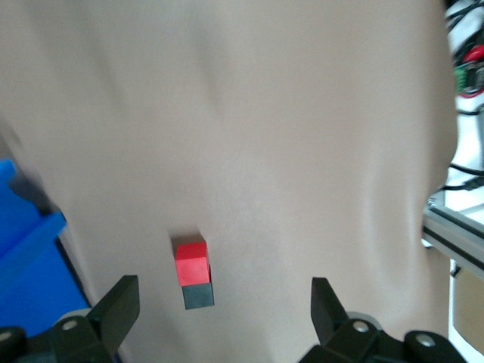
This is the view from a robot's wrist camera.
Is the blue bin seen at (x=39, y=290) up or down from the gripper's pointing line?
down

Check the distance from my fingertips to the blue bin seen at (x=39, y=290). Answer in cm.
about 29.8 cm

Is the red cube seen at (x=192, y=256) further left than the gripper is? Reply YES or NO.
YES

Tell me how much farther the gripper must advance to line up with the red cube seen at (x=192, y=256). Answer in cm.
about 16.6 cm

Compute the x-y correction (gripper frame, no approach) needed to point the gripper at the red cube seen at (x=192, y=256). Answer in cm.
left by 4.9 cm, then down by 3.4 cm

